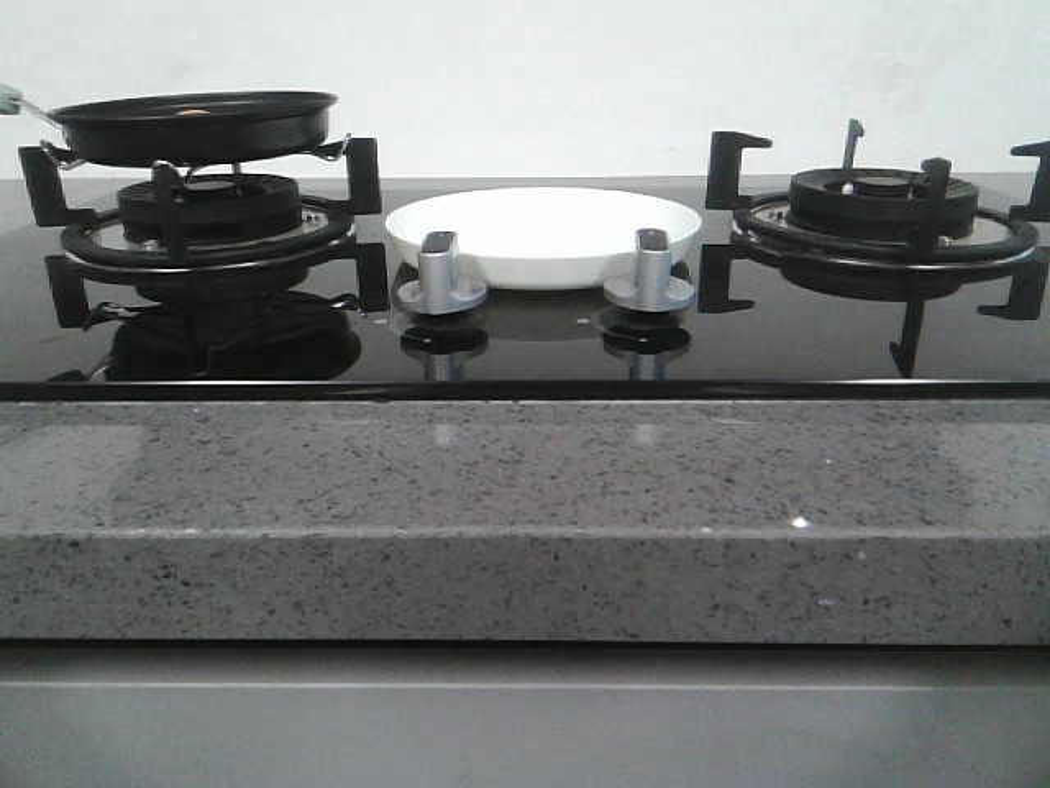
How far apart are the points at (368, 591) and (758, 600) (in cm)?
11.6
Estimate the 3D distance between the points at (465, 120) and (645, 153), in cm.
17.5
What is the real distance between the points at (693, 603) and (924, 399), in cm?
13.7
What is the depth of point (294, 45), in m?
0.749
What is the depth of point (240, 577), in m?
0.238
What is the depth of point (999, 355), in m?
0.843
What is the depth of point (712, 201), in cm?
53.1
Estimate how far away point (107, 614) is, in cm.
24.4
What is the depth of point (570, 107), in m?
0.761
